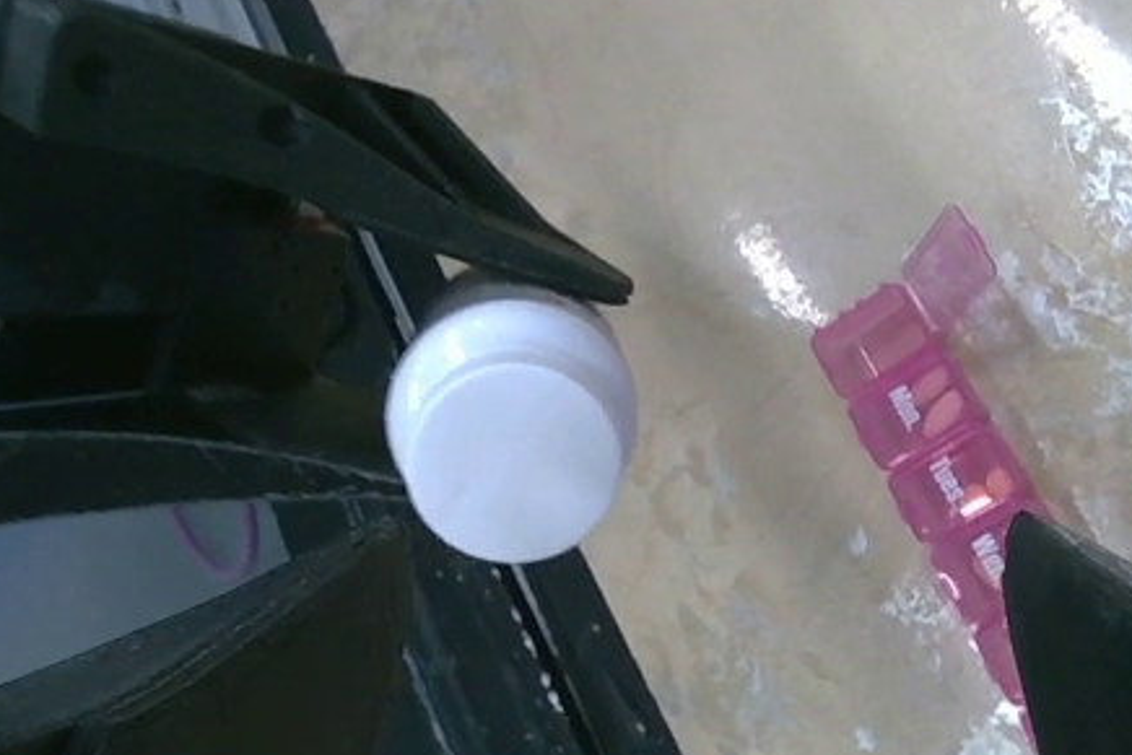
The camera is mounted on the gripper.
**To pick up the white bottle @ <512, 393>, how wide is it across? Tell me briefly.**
To fit around the white bottle @ <512, 393>, the fingers should spread 4.9 cm.

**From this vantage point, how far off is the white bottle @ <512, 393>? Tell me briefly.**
The white bottle @ <512, 393> has a depth from the camera of 18.0 cm.

